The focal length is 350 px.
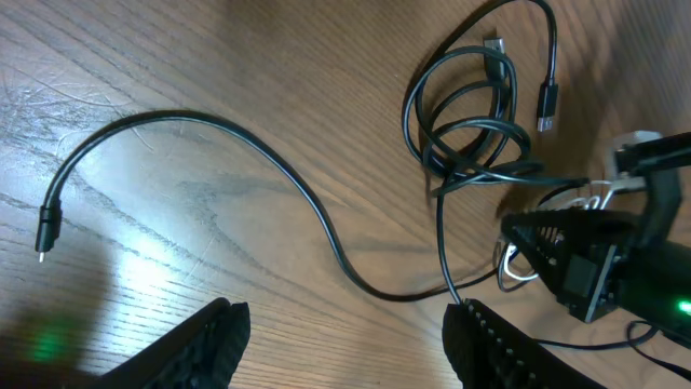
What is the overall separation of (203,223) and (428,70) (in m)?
0.184

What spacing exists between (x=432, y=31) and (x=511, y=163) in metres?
0.138

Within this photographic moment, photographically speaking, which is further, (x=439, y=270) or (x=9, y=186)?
(x=439, y=270)

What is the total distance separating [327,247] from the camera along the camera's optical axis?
0.276 metres

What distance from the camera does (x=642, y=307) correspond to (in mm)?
229

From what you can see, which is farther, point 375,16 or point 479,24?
point 479,24

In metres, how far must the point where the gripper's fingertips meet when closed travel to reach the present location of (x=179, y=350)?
0.043

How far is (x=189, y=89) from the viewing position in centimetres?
19.4

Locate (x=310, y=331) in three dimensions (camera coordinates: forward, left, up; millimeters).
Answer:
(304, 33, -118)

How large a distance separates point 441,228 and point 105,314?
10.18 inches

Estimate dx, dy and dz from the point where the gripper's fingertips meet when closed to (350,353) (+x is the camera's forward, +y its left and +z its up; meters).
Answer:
(0.242, -0.003, -0.119)

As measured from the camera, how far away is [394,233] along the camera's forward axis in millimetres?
298

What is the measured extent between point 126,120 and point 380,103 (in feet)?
0.507

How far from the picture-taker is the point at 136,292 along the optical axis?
0.229 meters

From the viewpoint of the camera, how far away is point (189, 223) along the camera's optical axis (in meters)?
0.224

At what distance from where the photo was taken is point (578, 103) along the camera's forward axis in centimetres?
32.5

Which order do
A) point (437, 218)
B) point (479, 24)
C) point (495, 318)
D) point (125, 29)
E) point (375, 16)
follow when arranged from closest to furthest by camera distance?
point (495, 318)
point (125, 29)
point (375, 16)
point (479, 24)
point (437, 218)

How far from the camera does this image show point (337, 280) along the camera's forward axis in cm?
29.4

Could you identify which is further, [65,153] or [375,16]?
[375,16]

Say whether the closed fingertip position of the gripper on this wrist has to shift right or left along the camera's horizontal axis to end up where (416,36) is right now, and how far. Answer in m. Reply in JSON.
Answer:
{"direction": "right", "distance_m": 0.046}

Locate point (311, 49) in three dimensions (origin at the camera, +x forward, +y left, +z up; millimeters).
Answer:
(212, 22, 88)

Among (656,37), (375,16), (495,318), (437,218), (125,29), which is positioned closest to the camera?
(495,318)

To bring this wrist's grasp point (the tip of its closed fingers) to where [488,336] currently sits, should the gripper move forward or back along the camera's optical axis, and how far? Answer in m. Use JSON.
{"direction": "back", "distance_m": 0.018}

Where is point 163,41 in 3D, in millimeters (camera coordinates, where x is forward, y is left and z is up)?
(181, 96, 80)

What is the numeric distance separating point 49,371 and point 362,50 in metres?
0.291

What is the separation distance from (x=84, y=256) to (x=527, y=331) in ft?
1.607

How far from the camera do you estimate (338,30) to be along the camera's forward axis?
0.213 meters
